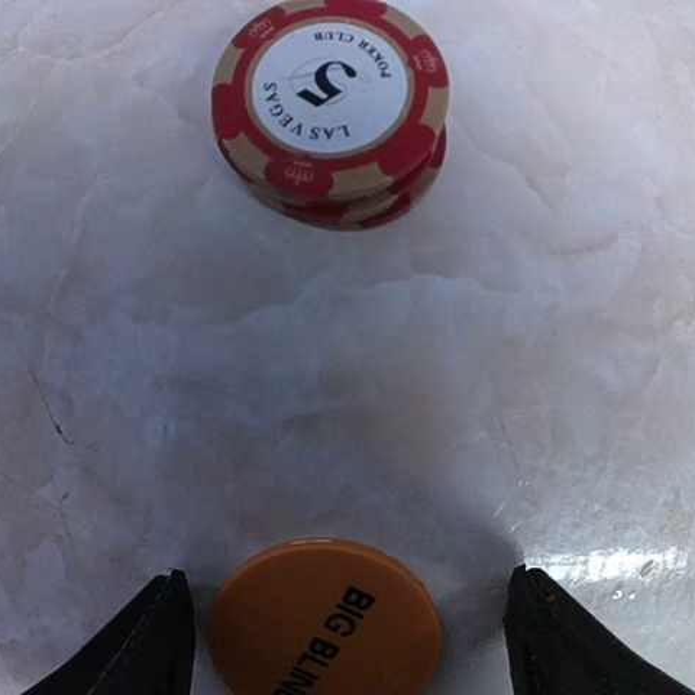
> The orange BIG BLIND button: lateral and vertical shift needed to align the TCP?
left 0.6 cm; down 0.1 cm
